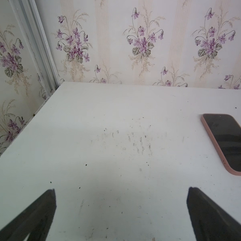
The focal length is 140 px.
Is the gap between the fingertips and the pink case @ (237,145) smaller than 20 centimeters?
no
